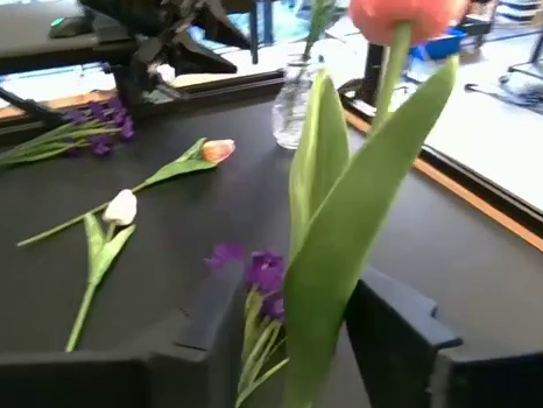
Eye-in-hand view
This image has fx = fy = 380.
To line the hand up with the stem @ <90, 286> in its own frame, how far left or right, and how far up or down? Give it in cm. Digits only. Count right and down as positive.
-19.0, 15.0
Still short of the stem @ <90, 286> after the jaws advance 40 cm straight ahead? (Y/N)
N
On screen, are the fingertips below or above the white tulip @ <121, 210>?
below
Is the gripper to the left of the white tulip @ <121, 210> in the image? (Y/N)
N
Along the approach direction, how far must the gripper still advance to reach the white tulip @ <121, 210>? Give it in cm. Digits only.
32.8
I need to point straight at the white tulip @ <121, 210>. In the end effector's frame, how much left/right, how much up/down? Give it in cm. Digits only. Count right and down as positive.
-18.4, 10.3
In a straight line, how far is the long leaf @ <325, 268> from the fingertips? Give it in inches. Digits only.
0.7
